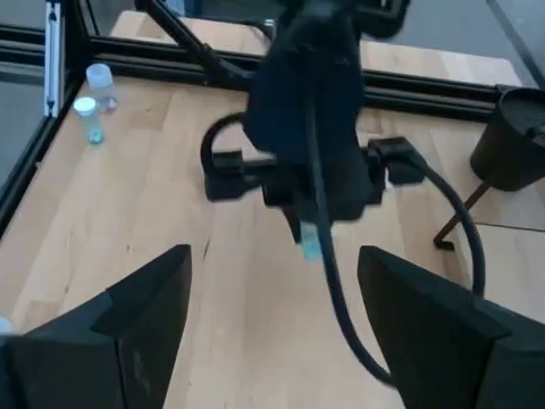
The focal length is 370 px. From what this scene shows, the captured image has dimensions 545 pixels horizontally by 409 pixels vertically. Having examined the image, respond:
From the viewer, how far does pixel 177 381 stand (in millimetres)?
344

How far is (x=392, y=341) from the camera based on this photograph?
90mm

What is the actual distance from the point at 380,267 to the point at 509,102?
20.85 inches

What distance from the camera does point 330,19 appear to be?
0.571 feet

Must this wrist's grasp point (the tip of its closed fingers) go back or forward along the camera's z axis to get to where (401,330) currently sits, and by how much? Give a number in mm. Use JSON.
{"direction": "back", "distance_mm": 23}

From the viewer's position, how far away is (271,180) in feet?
1.01

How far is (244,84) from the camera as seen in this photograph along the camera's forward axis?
22.97 inches

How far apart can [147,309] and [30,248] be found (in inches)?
16.19

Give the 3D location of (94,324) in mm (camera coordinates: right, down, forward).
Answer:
(-30, 20, 60)

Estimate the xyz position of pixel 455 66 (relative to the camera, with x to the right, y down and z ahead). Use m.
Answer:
(0.336, -0.255, 0.707)

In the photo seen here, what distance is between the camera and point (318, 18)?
17.3 cm

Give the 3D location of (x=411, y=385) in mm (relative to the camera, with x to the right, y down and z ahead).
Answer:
(30, 40, 83)

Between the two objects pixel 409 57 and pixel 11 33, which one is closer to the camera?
pixel 11 33

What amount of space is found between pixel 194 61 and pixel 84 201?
0.30 m

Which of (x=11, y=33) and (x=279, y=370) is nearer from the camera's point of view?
(x=279, y=370)

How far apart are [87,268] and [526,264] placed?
480mm

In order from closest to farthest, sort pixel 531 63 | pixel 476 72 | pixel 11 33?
1. pixel 11 33
2. pixel 476 72
3. pixel 531 63

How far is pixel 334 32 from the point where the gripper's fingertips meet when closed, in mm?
122

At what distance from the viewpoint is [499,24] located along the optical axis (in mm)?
2592

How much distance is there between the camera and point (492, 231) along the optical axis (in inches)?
17.48

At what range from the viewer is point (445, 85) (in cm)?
63.8

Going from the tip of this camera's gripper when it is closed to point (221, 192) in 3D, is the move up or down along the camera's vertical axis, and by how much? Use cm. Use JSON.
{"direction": "up", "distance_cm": 2.8}

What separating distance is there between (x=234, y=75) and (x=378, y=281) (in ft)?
1.77

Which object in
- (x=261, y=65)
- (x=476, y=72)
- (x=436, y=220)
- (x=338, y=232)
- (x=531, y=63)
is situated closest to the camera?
(x=261, y=65)

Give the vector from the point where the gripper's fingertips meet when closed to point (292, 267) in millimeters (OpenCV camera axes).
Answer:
(21, 55, 320)

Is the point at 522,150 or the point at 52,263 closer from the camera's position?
the point at 52,263

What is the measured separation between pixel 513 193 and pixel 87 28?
26.81 inches
